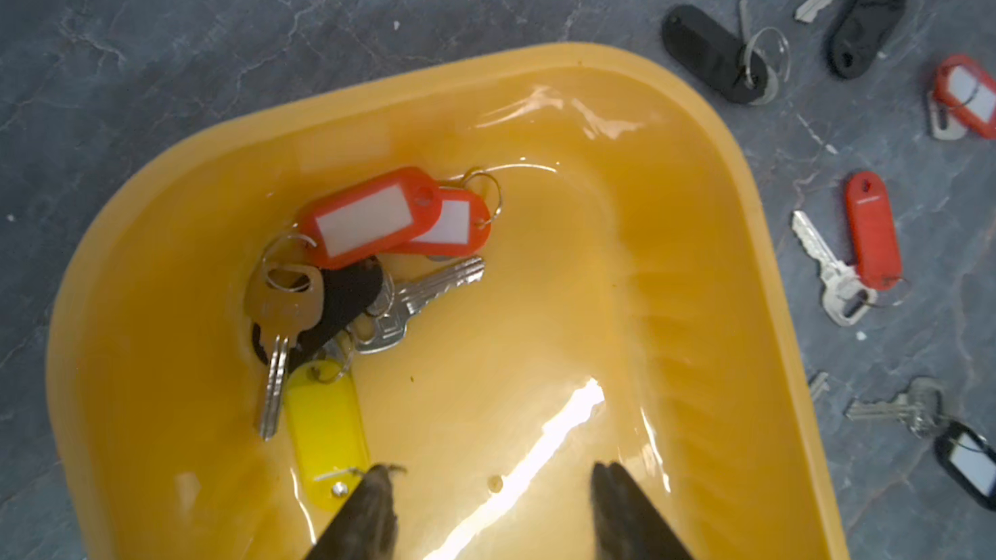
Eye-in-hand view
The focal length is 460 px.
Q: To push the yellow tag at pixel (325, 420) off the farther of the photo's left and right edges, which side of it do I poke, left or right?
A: left
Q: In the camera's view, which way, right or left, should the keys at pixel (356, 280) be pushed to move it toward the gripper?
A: right
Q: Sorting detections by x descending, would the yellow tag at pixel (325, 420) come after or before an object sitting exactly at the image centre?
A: after
